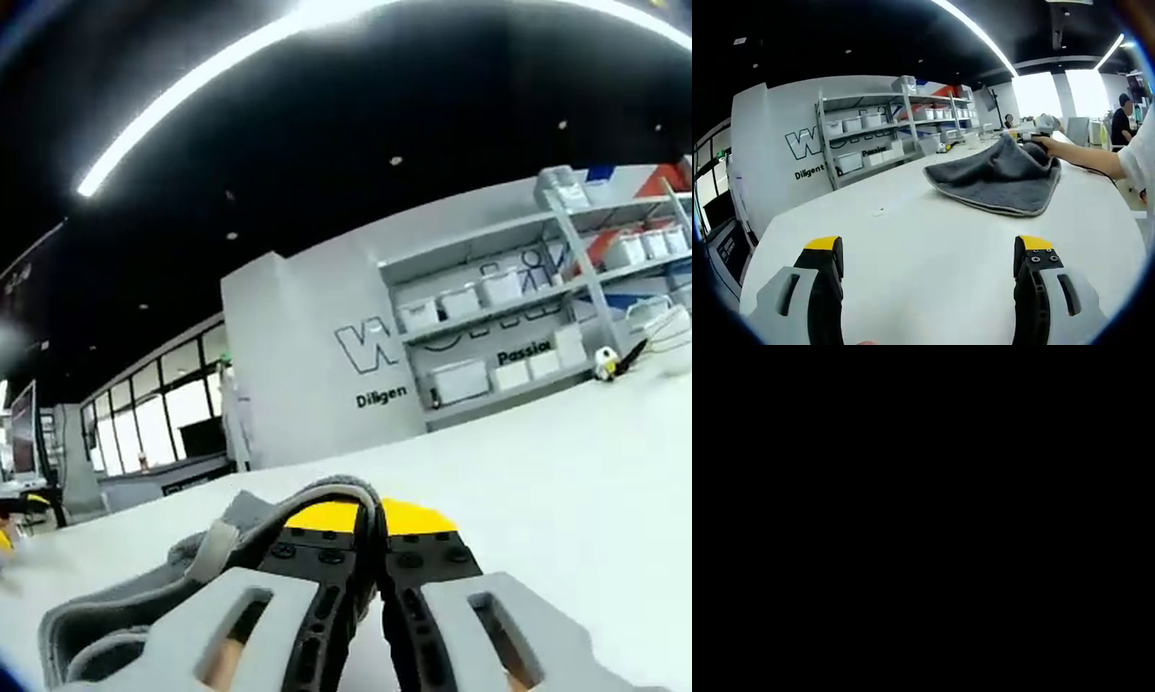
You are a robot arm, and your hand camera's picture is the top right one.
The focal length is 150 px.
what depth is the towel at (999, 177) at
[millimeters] 372 millimeters.
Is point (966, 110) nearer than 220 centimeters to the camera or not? No.
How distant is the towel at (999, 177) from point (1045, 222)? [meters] 0.203 meters.
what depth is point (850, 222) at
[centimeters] 35.4 centimeters.
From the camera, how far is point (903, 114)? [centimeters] 319.1 centimeters.
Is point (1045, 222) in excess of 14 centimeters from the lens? Yes.
